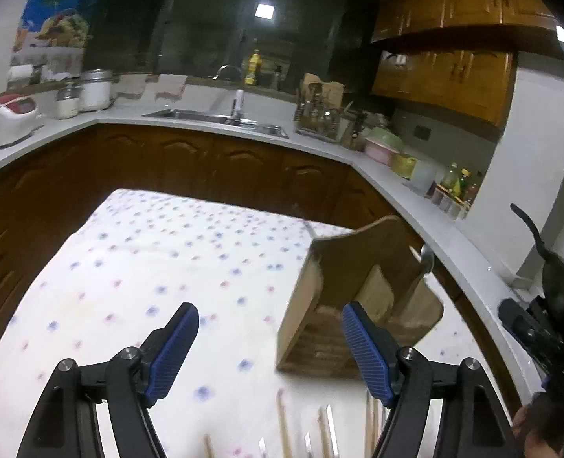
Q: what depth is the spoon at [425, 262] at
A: Roughly 9.5in
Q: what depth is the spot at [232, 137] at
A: Roughly 43.9in
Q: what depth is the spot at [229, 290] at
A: Roughly 12.9in
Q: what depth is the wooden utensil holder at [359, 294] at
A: Roughly 9.8in
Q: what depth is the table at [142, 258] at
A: Roughly 12.7in
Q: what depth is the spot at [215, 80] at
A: Roughly 54.6in
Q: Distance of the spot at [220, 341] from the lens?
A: Roughly 10.0in
